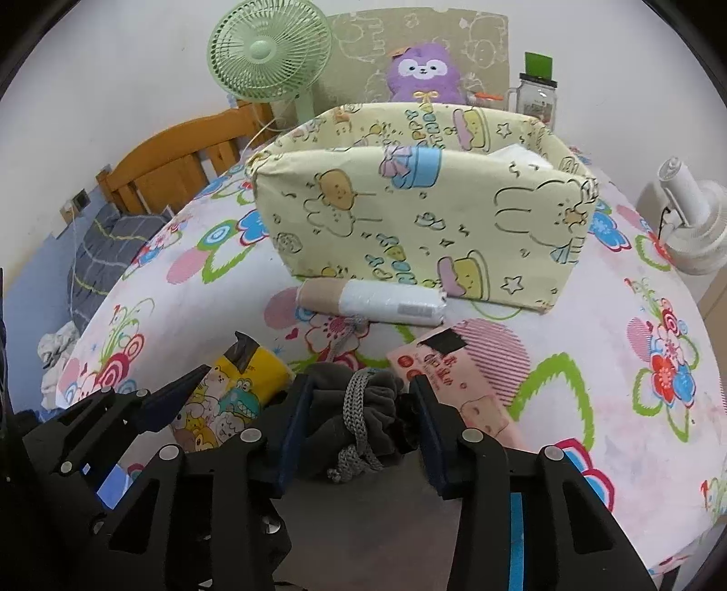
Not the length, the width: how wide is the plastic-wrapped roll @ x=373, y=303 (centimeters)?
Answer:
2.5 centimeters
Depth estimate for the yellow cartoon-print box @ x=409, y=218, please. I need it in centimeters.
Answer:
13.6 centimeters
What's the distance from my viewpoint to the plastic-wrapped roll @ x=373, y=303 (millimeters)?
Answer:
164 millimeters
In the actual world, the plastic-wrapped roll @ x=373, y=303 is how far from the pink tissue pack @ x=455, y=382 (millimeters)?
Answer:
65 millimeters
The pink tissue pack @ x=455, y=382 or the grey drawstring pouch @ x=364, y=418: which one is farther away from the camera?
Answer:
The pink tissue pack
